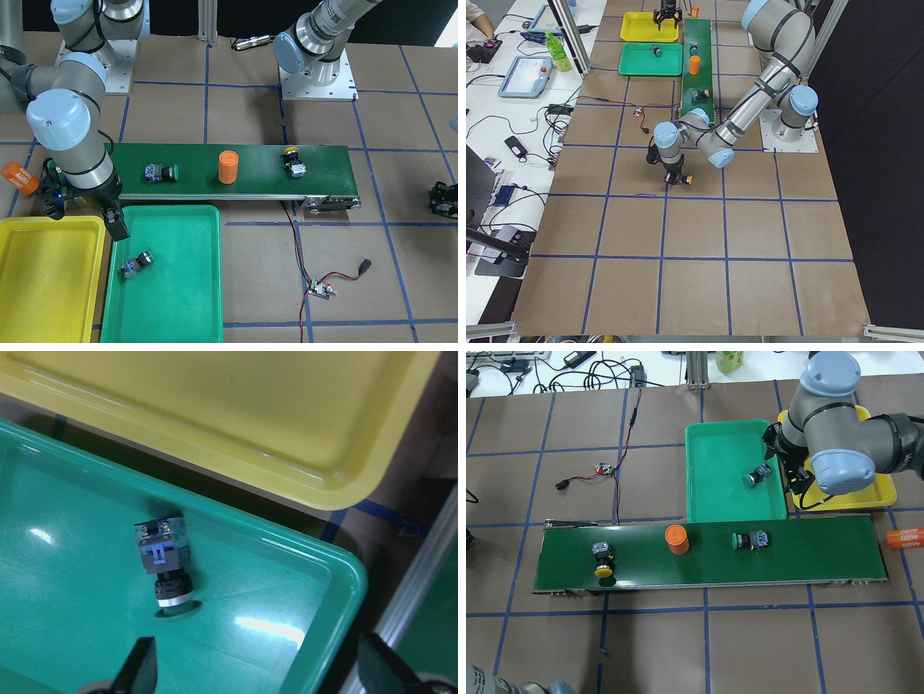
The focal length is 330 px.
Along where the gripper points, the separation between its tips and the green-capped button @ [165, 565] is 87 mm.
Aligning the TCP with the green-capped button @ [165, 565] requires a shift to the left.
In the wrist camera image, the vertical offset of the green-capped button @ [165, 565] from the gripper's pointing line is 17 mm up.
